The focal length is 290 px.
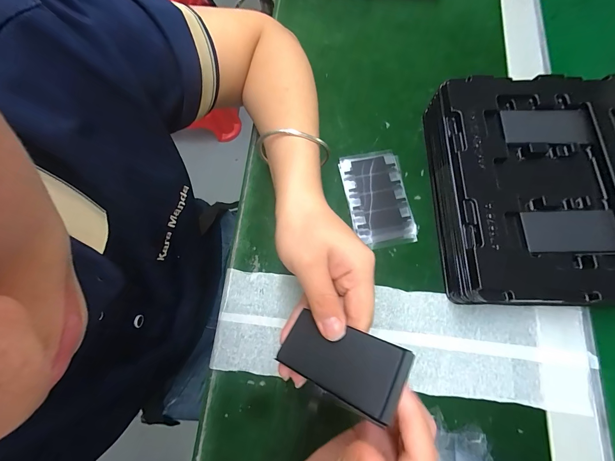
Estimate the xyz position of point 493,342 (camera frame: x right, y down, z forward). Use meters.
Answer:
(0.172, 0.104, 0.265)

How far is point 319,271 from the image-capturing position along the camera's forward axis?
0.584ft

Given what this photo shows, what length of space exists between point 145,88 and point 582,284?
1.200 ft

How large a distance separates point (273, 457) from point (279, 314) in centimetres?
11.6

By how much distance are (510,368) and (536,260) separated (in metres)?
0.10

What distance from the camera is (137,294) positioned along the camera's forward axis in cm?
25.7

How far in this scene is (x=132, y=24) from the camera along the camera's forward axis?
198 millimetres

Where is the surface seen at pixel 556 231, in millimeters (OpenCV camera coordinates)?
(210, 1, 241)

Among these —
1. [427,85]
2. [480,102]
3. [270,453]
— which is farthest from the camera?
[427,85]

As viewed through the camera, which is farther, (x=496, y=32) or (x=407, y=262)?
(x=496, y=32)

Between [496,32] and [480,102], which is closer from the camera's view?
[480,102]

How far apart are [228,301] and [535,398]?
11.39 inches

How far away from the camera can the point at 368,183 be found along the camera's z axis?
1.022 feet

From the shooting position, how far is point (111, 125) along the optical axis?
0.651ft

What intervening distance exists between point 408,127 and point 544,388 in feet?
0.94

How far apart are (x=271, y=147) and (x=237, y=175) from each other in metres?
1.00

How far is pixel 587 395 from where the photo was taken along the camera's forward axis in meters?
0.25

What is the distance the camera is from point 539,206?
0.25 meters

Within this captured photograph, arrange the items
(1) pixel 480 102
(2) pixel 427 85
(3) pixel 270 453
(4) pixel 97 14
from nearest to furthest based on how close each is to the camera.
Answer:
(4) pixel 97 14 < (3) pixel 270 453 < (1) pixel 480 102 < (2) pixel 427 85

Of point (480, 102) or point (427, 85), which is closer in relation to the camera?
point (480, 102)

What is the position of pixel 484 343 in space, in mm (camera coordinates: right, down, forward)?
(164, 105, 265)

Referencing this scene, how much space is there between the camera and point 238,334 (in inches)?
10.70

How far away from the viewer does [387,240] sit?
294 millimetres
